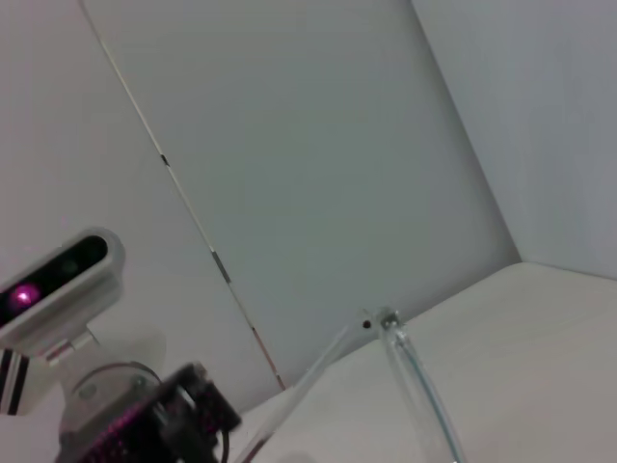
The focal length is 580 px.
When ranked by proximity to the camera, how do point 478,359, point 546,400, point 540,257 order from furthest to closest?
point 540,257 → point 478,359 → point 546,400

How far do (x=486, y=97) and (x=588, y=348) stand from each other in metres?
0.304

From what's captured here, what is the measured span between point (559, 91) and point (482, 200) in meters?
0.238

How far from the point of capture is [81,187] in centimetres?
66.9

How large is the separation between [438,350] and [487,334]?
58mm

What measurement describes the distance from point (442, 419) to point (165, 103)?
452mm

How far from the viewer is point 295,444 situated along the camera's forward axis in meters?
0.619

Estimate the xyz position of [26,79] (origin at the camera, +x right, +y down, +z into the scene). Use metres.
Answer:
(-0.313, -0.166, 0.640)

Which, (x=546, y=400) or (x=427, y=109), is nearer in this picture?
(x=546, y=400)

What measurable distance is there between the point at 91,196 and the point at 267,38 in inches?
10.84

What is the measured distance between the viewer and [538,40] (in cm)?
56.3

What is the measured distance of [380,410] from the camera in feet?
1.994

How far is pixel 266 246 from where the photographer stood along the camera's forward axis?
0.731 meters

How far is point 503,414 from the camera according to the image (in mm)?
511

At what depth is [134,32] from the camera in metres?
0.658

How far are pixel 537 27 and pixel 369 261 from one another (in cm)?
34.2

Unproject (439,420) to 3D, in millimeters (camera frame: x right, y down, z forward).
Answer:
(115, 173, 544)

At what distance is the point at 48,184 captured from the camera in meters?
0.661

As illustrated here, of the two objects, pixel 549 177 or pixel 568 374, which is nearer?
pixel 568 374

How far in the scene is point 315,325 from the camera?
762mm

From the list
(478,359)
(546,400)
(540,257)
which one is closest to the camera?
(546,400)

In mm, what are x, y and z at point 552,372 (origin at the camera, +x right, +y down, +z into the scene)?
(217, 128, 537)
